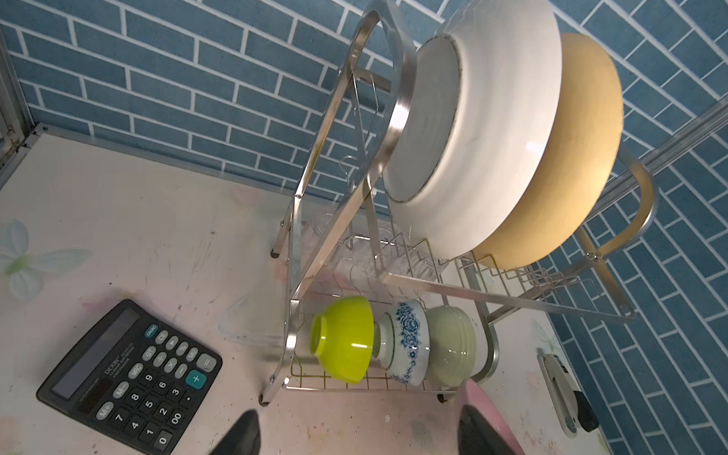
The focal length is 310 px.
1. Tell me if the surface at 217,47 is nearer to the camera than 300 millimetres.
nope
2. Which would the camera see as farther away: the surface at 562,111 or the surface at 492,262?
the surface at 492,262
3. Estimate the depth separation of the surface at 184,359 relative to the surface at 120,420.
approx. 63 millimetres
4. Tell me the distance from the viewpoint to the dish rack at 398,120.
approx. 210 millimetres
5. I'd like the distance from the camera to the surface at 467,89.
approx. 208 millimetres
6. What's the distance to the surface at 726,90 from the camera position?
approx. 650 millimetres
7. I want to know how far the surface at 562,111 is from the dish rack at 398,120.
approx. 115 millimetres
